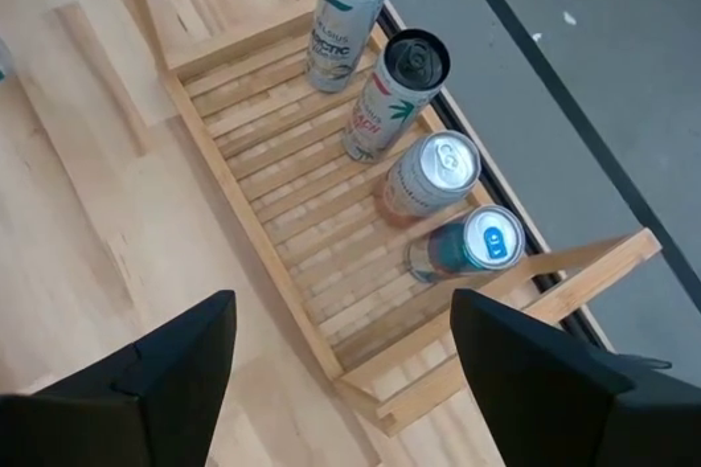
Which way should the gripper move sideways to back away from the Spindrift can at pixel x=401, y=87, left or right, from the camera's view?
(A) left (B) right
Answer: (A)
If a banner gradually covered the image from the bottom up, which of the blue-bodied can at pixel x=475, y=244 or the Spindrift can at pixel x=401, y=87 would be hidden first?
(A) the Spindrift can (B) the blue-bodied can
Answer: (B)
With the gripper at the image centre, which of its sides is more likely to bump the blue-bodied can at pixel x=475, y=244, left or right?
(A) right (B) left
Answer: (A)
